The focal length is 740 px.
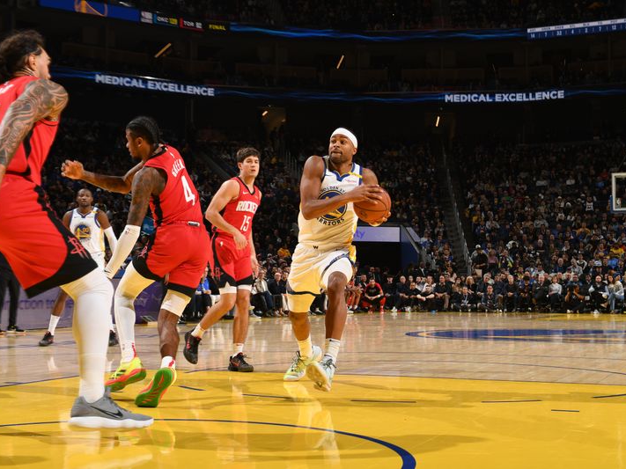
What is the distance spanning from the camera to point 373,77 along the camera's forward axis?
121 feet

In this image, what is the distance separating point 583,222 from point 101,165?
1854 centimetres

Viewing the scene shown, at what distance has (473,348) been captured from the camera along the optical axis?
982cm

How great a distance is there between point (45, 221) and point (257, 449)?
5.23ft

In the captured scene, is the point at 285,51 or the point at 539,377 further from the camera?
the point at 285,51

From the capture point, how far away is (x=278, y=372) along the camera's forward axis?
23.3 ft

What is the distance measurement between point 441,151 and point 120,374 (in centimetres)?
3123

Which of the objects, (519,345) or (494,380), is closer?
(494,380)

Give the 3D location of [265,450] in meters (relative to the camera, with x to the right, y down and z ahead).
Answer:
(-0.23, 1.07, 3.64)

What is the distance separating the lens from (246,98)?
33557mm

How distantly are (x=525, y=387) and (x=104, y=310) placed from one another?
3.47 m

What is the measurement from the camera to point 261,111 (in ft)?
123

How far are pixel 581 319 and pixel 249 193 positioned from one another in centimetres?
1253

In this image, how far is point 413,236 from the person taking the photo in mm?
28929

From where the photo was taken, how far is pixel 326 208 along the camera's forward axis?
224 inches

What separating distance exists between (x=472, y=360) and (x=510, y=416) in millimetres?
3617

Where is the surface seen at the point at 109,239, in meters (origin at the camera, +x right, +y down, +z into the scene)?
(-2.65, 0.07, 9.59)

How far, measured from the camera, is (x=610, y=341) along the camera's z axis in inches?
421

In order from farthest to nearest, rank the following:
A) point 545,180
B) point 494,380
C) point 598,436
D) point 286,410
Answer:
point 545,180, point 494,380, point 286,410, point 598,436

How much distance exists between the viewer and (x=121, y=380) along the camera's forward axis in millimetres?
5490

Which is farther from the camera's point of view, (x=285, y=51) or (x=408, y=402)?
(x=285, y=51)

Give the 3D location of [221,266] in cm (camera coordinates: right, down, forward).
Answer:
(-96, 33, 772)

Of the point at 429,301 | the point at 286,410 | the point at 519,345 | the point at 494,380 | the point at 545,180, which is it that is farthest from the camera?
the point at 545,180
